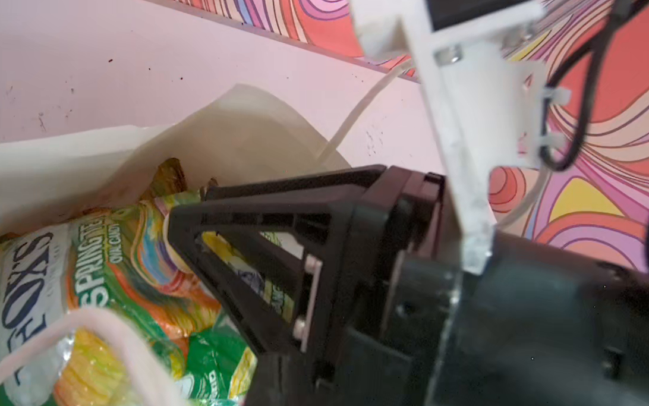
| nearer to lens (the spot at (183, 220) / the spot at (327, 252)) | the spot at (327, 252) |
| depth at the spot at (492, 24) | 103mm |
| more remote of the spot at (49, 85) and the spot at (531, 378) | the spot at (49, 85) |
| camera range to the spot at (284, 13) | 657mm |
